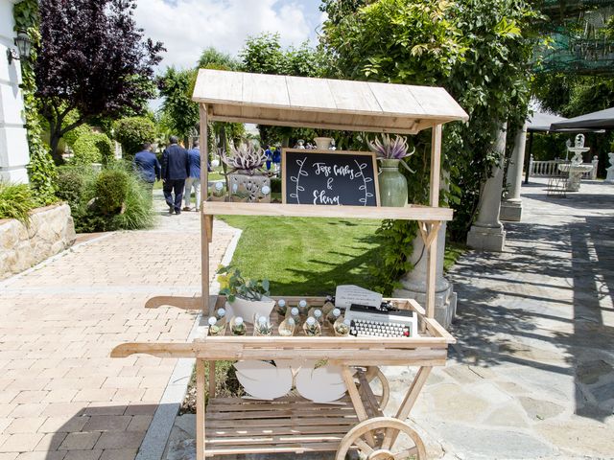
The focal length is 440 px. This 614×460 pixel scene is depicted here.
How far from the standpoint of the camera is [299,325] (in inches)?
108

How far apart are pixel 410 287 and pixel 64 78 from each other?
34.3 feet

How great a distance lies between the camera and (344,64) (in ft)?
12.6

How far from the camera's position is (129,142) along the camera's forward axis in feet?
64.1

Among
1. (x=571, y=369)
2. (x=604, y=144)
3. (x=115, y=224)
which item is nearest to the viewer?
(x=571, y=369)

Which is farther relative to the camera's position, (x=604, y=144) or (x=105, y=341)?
(x=604, y=144)

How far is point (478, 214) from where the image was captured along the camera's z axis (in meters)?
8.20

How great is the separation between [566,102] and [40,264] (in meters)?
33.3

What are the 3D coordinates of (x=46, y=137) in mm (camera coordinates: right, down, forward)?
(-13064, -4643, 22297)

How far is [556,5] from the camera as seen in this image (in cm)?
599

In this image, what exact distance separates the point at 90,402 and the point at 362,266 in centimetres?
419

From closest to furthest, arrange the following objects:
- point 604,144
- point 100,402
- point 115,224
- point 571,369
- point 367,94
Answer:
point 367,94
point 100,402
point 571,369
point 115,224
point 604,144

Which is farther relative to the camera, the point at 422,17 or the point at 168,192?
the point at 168,192

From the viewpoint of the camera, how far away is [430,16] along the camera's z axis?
3338mm

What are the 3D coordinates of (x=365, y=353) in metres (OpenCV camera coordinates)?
(0.30, 0.63, 2.28)

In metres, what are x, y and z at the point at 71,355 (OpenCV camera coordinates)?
(-2.00, 1.06, 3.77)

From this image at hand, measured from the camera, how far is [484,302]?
5348 mm

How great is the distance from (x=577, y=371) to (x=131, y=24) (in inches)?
471

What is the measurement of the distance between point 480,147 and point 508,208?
4825 mm

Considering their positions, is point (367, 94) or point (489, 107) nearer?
point (367, 94)

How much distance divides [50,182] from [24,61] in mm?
1892

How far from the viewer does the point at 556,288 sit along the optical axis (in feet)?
19.4

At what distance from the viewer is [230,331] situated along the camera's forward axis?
97.7 inches
